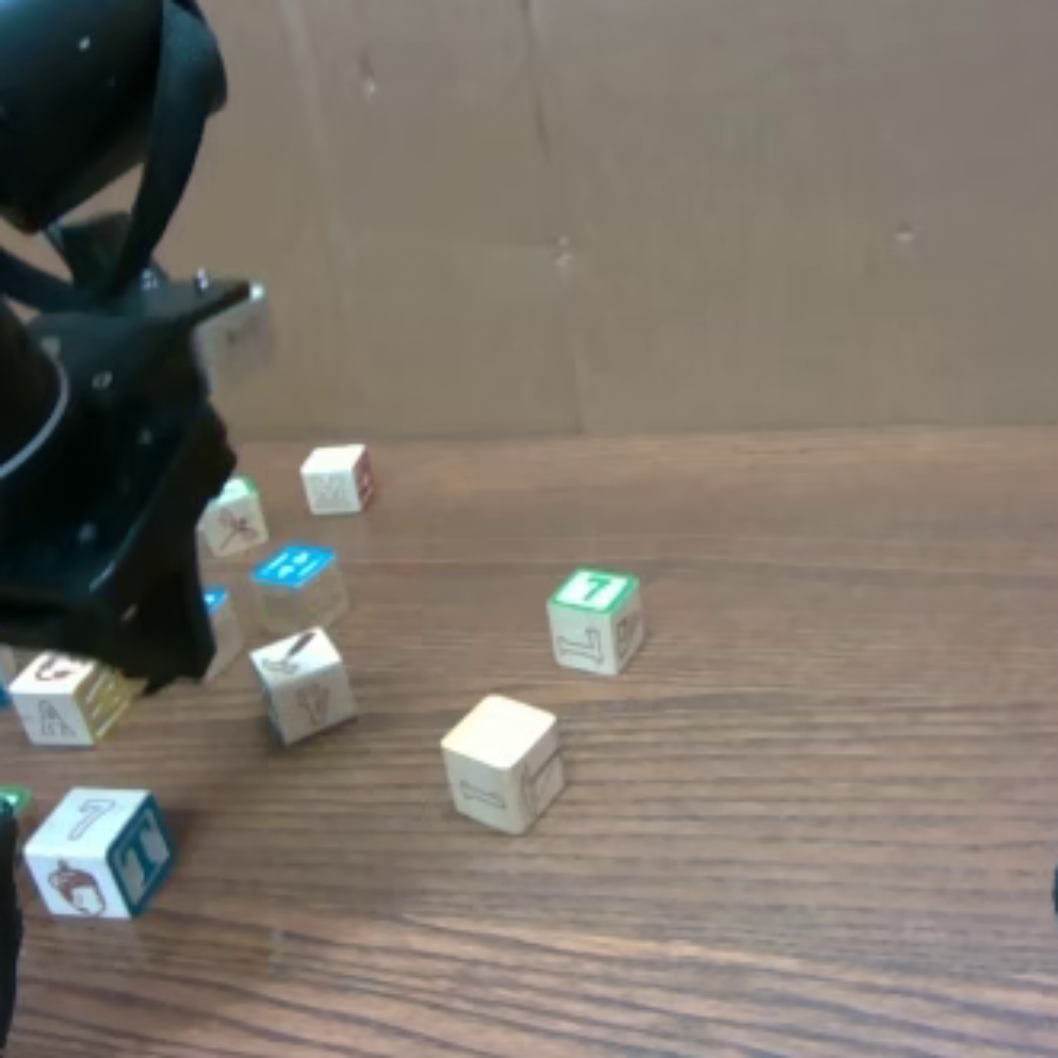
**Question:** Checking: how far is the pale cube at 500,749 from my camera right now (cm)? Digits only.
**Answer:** 34.5

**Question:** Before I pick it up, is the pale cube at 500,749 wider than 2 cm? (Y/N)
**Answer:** Y

